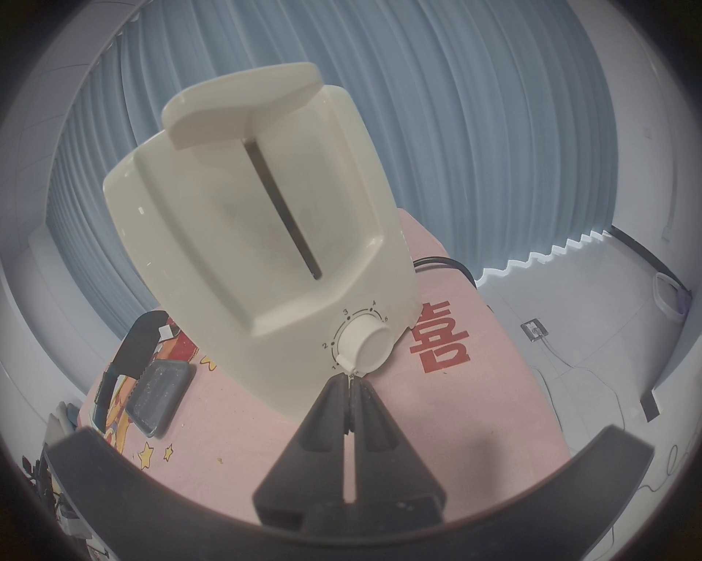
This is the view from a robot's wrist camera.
> what depth is the spot at pixel x=498, y=218 at
Approximately 88.1 cm.
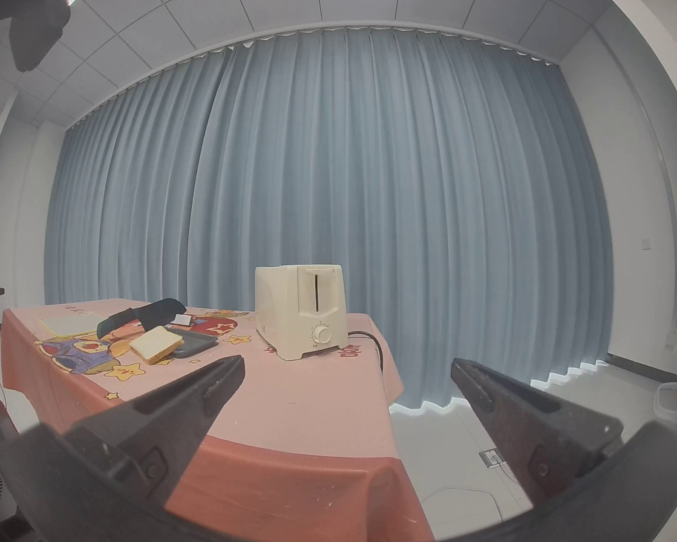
> what depth is the spot at pixel x=177, y=82 at
Approximately 131.5 cm.
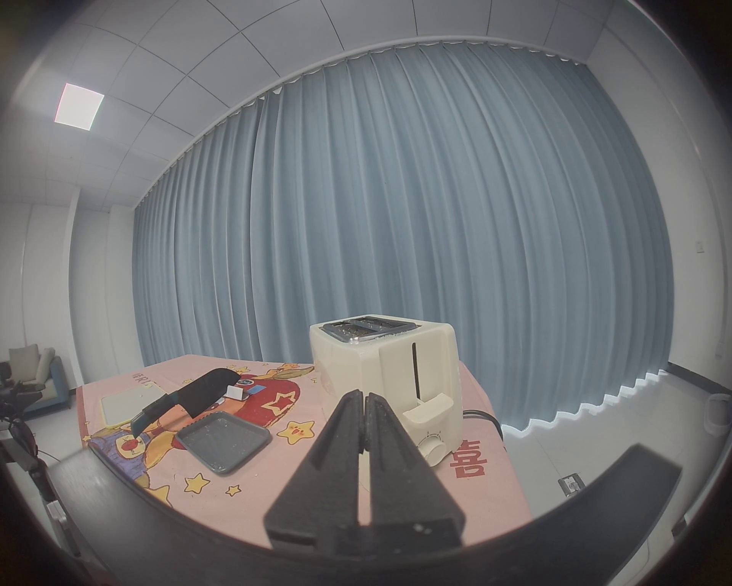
> what depth is the spot at pixel x=214, y=309 at
Approximately 138.7 cm.
